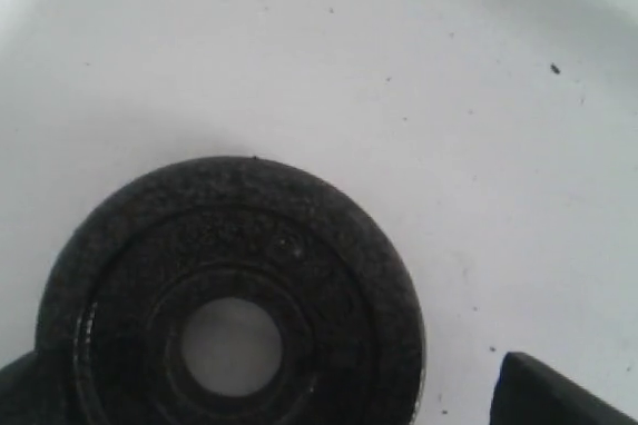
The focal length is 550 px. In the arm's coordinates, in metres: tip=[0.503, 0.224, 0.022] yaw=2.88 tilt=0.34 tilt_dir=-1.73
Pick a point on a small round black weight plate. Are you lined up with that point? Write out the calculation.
Small round black weight plate: pixel (305, 279)
Spot straight below the gripper: (279, 374)
Error right in the picture ≈ 0.005 m
Error up in the picture ≈ 0.023 m
Picture right, in the arm's axes = (cos(yaw), sin(yaw)) = (cos(2.88), sin(2.88)) = (-0.966, 0.259)
Picture up, in the arm's axes = (-sin(yaw), cos(yaw)) = (-0.259, -0.966)
Move = error right × picture right + error up × picture up = 0.005 × (-0.966, 0.259) + 0.023 × (-0.259, -0.966) = (-0.011, -0.021) m
New position = tip + move = (0.503, 0.224) + (-0.011, -0.021) = (0.492, 0.203) m
Length of the move = √((-0.011)² + (-0.021)²) = 0.024 m
Lined up (within 0.02 m)? 0.024 ≥ 0.02, so no
